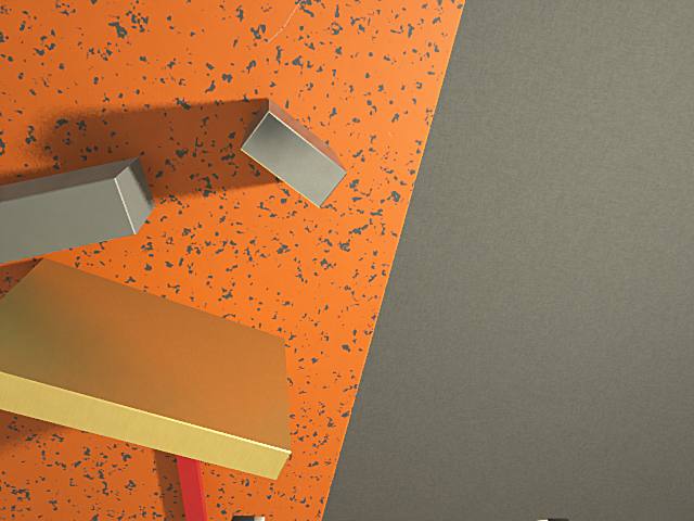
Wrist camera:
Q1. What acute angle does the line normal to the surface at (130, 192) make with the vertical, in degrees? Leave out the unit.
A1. 90

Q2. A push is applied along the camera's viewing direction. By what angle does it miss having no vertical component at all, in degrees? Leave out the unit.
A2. 67

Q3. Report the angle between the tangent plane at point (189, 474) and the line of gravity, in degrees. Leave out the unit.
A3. 90

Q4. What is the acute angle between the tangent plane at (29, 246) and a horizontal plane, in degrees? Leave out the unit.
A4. 0

